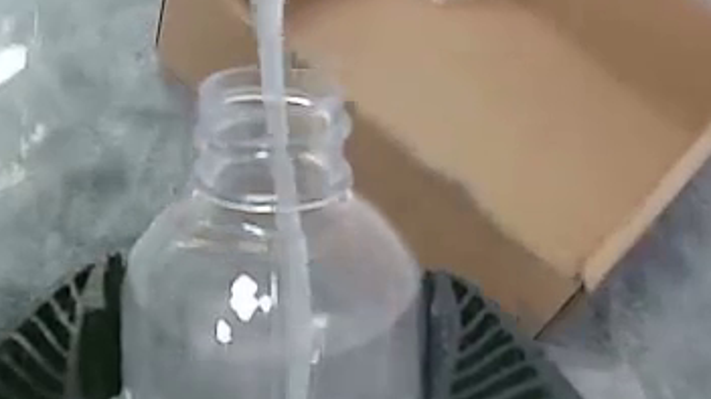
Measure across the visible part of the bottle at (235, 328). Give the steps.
Actual size ~ 4.0 cm
Endpoints: (124, 328), (418, 328)
Apparent size = 418 - 124 = 294 px
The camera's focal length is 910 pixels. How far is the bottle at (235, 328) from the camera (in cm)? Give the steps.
Distance from the camera = focal length * actual size / apparent size = 910 * 4.0 / 294 = 12.4 cm
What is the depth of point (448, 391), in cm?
10.4
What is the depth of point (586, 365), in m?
0.28
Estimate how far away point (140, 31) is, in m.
0.33
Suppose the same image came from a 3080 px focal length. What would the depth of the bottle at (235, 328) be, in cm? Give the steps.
Distance from the camera = focal length * actual size / apparent size = 3080 * 4.0 / 294 = 41.9 cm
